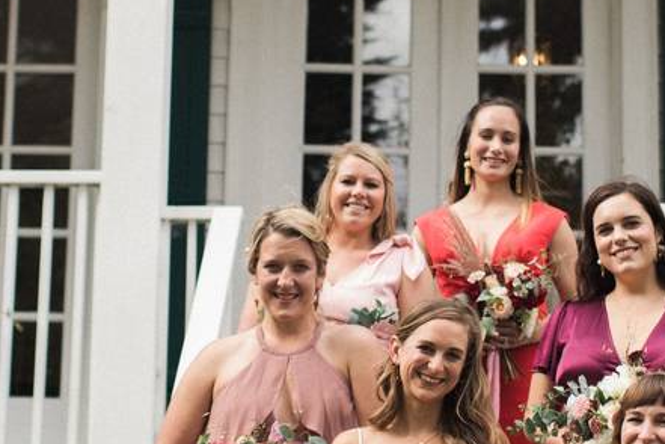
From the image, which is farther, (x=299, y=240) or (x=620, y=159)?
(x=620, y=159)

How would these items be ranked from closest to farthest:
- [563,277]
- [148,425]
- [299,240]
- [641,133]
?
1. [299,240]
2. [563,277]
3. [148,425]
4. [641,133]

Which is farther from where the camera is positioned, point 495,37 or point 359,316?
point 495,37

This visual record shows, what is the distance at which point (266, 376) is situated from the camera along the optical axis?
3290mm

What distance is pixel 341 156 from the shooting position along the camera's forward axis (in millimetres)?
3991

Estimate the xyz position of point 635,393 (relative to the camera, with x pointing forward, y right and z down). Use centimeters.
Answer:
(297, 66, 37)

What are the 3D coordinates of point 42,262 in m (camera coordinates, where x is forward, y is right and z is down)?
(5.28, -1.09, 0.15)

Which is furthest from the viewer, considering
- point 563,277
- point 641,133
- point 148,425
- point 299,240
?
point 641,133

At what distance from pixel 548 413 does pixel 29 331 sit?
392cm

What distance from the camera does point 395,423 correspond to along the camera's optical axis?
9.99ft

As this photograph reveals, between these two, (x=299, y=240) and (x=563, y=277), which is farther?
(x=563, y=277)

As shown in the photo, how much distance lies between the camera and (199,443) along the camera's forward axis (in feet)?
10.3

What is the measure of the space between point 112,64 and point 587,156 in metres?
2.59

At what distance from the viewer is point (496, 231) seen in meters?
4.01

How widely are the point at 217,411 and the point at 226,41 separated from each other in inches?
149

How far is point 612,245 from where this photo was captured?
3.48 meters

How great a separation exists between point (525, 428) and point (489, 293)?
0.57 m

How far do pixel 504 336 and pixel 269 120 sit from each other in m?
3.08

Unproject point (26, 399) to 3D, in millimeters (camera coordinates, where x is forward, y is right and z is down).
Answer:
(6578, -1450, 843)

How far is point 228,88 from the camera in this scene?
6.76 meters

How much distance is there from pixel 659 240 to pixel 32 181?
8.59 ft

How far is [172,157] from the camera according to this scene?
656 cm

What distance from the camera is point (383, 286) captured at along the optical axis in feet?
12.6
